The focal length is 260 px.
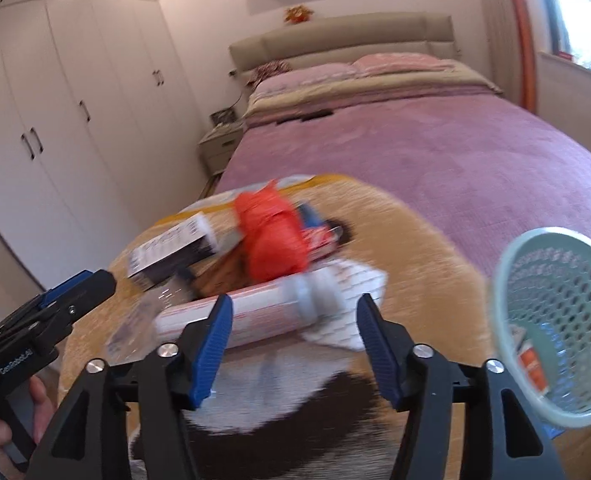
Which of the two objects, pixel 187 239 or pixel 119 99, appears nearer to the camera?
pixel 187 239

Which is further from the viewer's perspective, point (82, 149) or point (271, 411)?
point (82, 149)

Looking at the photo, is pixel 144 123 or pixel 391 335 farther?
pixel 144 123

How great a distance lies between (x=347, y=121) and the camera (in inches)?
45.36

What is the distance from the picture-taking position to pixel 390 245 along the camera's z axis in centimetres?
26.9

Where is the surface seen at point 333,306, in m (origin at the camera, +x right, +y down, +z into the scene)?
(0.030, 0.054, 0.205)

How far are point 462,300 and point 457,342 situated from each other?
0.143 feet

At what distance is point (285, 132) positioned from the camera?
4.077 feet

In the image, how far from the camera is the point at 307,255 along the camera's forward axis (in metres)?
0.238

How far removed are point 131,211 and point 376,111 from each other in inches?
55.24

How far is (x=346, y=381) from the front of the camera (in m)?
0.186

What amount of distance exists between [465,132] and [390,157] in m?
0.400

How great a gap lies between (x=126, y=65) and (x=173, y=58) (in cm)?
69.9

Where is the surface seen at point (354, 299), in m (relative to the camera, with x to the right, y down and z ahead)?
(0.054, 0.055, 0.232)

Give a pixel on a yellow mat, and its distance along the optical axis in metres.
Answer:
(425, 250), 0.250 metres

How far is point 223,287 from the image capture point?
0.829 ft

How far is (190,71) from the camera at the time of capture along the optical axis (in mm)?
1832

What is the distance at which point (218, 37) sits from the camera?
5.384 feet
